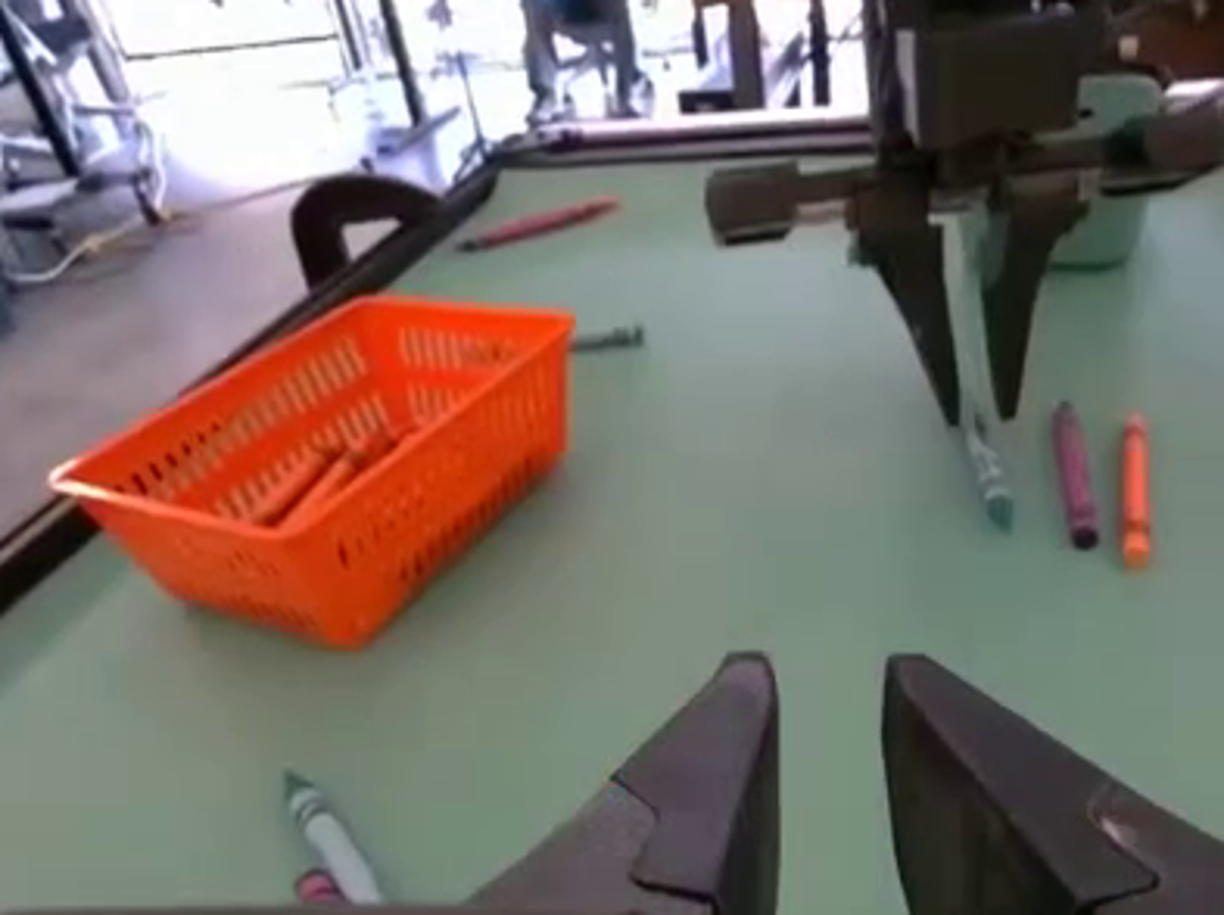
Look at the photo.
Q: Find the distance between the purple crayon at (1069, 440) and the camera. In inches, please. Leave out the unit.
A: 15.4
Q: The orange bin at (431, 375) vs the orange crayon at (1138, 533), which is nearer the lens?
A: orange crayon
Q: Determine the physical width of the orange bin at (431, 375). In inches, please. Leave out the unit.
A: 6.8
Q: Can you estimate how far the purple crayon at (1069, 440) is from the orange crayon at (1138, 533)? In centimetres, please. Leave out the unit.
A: 6.5
